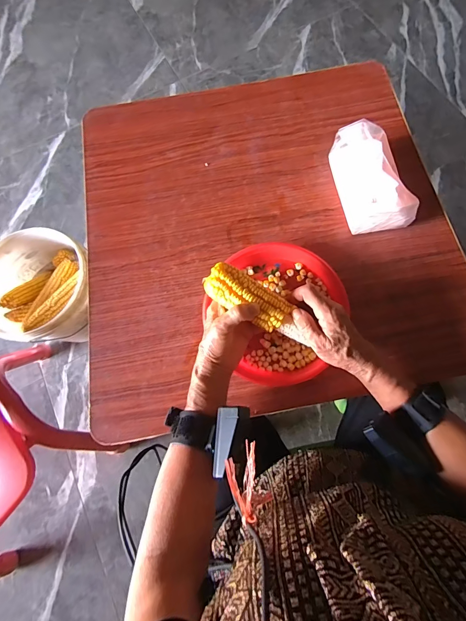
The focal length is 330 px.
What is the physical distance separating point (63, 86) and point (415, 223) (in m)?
1.395

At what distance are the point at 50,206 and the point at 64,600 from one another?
3.392 ft

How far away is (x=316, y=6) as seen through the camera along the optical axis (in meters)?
1.288

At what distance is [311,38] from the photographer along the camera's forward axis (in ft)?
4.032

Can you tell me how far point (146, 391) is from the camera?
18.95 inches

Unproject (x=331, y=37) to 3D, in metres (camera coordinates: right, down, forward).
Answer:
(0.419, -1.162, 1.244)

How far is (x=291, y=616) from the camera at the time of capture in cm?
23.3

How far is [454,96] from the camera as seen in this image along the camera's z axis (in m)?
1.179

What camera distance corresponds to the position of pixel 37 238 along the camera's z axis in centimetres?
81.1

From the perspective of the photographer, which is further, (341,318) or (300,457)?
(300,457)

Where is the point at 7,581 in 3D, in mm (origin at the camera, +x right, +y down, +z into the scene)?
(-488, 578, 814)

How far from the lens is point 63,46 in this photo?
1282mm

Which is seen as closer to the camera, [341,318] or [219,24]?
[341,318]

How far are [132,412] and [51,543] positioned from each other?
1.997ft

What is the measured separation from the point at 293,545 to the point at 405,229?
45.3 cm

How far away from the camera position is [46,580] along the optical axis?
827 millimetres

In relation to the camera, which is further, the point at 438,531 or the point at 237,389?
the point at 237,389

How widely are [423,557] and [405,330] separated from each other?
289 mm

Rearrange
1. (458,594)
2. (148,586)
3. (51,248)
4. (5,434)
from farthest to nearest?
(51,248) → (5,434) → (148,586) → (458,594)

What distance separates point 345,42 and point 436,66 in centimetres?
39.2

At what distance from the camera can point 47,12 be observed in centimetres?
133.0

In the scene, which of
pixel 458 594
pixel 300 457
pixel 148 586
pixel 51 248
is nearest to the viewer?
pixel 458 594

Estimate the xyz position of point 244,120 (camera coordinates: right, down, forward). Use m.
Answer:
(0.021, -0.360, 0.578)
